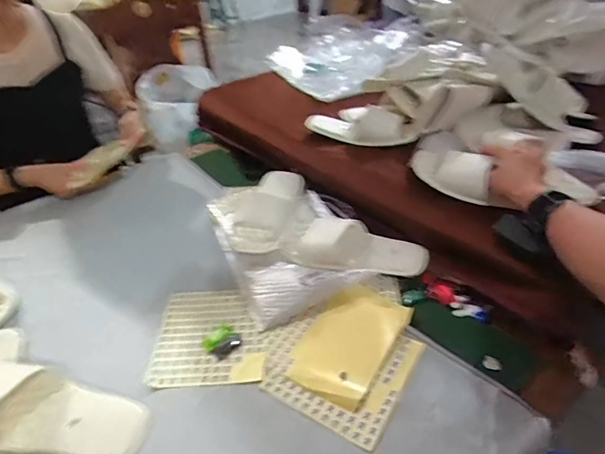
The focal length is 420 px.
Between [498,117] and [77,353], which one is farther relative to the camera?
[498,117]

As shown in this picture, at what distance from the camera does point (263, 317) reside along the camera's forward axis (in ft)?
2.063

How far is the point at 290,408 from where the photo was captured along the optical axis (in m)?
0.516

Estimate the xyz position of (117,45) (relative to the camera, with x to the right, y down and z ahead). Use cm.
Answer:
(-66.2, -65.1, 150.5)

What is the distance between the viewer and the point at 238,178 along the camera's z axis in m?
1.004

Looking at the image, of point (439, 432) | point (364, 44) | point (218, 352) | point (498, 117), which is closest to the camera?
point (439, 432)

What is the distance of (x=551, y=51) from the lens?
3.204ft

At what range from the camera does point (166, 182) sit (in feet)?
3.211

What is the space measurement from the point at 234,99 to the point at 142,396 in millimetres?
794

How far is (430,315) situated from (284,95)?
0.704 m

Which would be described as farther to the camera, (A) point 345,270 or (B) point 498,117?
(B) point 498,117

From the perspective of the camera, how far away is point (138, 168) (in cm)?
101.7

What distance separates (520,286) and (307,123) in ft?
1.707

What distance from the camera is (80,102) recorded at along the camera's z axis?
3.523ft

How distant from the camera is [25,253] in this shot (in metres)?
0.796

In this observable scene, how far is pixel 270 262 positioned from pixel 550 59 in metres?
0.859

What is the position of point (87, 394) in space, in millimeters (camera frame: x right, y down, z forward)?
(-263, 205, 514)

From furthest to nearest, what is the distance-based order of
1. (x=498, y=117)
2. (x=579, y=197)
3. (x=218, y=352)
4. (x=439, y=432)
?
(x=498, y=117)
(x=579, y=197)
(x=218, y=352)
(x=439, y=432)

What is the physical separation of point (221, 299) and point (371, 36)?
3.764 feet

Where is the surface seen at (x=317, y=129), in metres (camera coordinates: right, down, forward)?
(0.030, -0.201, 0.863)

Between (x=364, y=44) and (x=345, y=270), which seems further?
(x=364, y=44)

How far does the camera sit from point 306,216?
74.7 cm

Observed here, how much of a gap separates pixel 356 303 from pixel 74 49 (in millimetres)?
932
